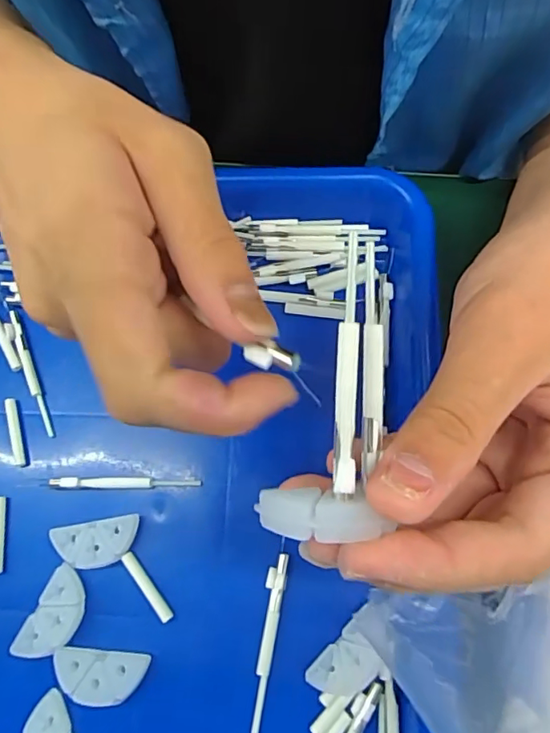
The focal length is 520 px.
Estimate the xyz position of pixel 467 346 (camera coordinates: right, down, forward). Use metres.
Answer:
(0.051, -0.005, 0.140)

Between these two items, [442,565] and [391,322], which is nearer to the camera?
[442,565]

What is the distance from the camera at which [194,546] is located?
235 mm

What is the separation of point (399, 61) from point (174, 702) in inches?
10.61

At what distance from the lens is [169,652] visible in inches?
8.70

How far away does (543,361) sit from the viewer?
138 mm

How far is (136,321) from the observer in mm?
137

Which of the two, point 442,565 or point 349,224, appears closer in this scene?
point 442,565

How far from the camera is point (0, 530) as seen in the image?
0.241 metres

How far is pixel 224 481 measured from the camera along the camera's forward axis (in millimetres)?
241

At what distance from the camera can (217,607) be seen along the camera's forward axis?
0.226m

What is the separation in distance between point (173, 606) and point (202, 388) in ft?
0.433

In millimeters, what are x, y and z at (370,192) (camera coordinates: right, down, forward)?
(47, -86, 259)

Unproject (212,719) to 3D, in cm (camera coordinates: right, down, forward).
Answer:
(-2.6, 14.3, 21.3)

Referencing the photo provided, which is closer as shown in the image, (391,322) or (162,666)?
(162,666)

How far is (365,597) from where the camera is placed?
0.717 feet

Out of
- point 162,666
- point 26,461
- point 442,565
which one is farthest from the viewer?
point 26,461

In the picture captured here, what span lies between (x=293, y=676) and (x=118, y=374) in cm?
15.6

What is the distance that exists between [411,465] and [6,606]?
20.1cm

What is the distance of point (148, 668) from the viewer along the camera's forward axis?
219 millimetres

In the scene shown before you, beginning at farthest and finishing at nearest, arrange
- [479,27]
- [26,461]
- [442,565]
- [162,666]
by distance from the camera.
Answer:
1. [26,461]
2. [162,666]
3. [479,27]
4. [442,565]

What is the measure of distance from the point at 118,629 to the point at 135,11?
10.06 inches

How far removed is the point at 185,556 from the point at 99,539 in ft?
0.128
